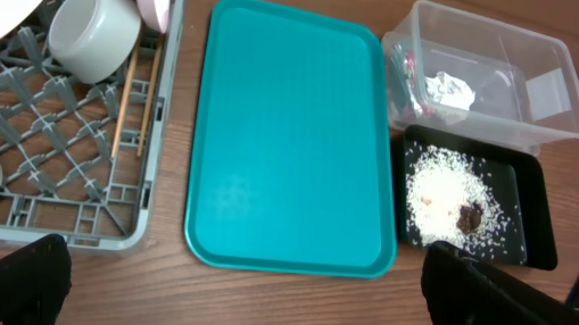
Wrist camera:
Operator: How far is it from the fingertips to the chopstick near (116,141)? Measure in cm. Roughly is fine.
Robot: Roughly 40 cm.
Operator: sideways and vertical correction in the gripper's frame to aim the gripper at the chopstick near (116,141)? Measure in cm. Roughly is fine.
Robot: Left: 16 cm / down: 15 cm.
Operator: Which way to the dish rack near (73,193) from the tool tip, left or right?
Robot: Left.
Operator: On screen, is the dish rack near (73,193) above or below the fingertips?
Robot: Above.
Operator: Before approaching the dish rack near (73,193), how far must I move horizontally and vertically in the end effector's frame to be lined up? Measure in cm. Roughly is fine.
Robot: Left: 21 cm / down: 19 cm.
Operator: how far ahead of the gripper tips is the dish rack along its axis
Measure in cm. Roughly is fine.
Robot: Roughly 29 cm.
